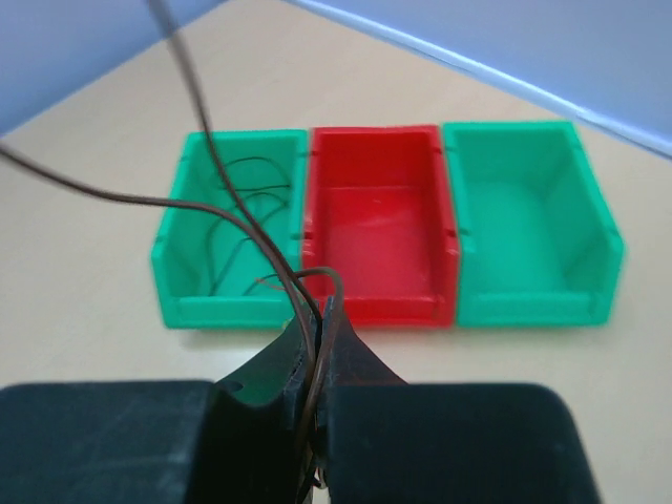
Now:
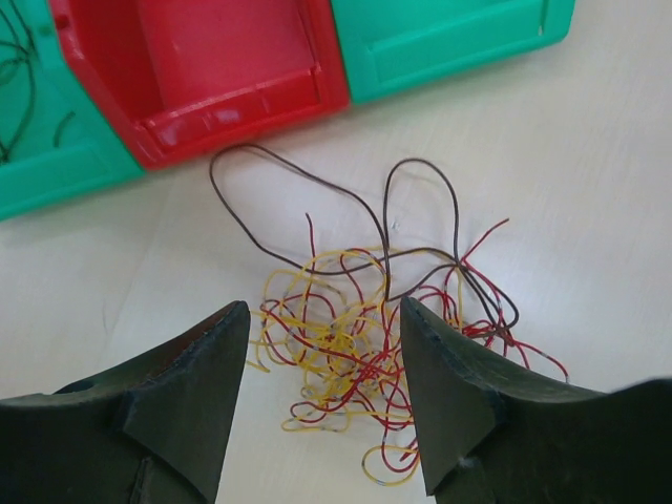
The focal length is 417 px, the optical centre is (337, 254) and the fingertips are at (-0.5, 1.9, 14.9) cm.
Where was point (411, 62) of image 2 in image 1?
[502, 311]
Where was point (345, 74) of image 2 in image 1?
[456, 306]
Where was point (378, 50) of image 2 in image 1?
[482, 299]
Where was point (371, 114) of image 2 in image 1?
[466, 337]
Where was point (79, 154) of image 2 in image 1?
[272, 303]
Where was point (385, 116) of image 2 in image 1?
[476, 340]
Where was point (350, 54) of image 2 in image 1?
[464, 296]
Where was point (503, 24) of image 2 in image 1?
[564, 305]
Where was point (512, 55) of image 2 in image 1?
[571, 325]
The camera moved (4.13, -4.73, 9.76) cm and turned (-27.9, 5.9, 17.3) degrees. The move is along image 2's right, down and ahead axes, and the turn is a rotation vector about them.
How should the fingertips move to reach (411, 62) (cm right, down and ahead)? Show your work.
Same point in image 1: (502, 311)
Lens distortion: small
With the camera's turn undone = (502, 311) rotated by (27.9, -5.9, -17.3) degrees = (443, 56)
Shift in x = 443 - 411 = 32 px
Pixels from centre = 443 - 337 = 106 px
Depth = (focal length · move right - pixels from centre · move ahead) / shift = (417 · 4.13 - 106 · 9.76) / 32 = (1722.21 - 1034.56) / 32 = 687.65 / 32 = 21.5 cm
Right of the camera ≈ 3.8 cm
Down from the camera ≈ -10.1 cm
From the fingertips = (right, down, depth) - fingertips = (3.8, -10.1, 21.5) - (-0.5, 1.9, 14.9) = (4.3, -12.0, 6.6) cm
Is that point where the fingertips would close? no
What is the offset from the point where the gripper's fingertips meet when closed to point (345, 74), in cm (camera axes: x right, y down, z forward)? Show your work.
Same point in image 1: (456, 306)
Lens distortion: small
With the camera's turn undone = (456, 306) rotated by (27.9, -5.9, -17.3) degrees = (397, 65)
Shift in x = 397 - 345 = 52 px
Pixels from centre = 397 - 337 = 60 px
Depth = (focal length · move right - pixels from centre · move ahead) / shift = (417 · 4.13 - 60 · 9.76) / 52 = (1722.21 - 585.6) / 52 = 1136.61 / 52 = 21.9 cm
Right of the camera = (x - centre x) · depth / focal length = (345 - 337) · 21.9 / 417 = 0.4 cm
Down from the camera = (y - centre y) · depth / focal length = (74 - 254) · 21.9 / 417 = -9.5 cm
From the fingertips = (right, down, depth) - fingertips = (0.4, -9.5, 21.9) - (-0.5, 1.9, 14.9) = (0.9, -11.4, 7.0) cm
Is that point where the fingertips would close? no
